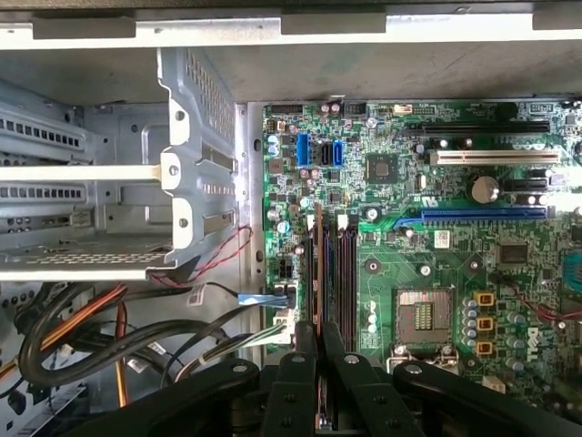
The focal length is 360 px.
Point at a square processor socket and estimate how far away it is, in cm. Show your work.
Position in the image: (423, 309)
Edges: (423, 289), (423, 345)
Apparent size = 345 − 289 = 56 px
True size ≈ 4.3 cm
Distance from the camera = focal length × true size / apparent size = 360 × 4.3 / 56 = 27.6 cm
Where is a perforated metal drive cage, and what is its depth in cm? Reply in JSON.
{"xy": [64, 172], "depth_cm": 12.7}
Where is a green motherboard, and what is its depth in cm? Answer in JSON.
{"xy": [443, 205], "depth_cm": 26.4}
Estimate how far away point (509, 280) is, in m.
0.266
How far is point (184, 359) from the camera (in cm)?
28.4
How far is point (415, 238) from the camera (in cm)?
26.6
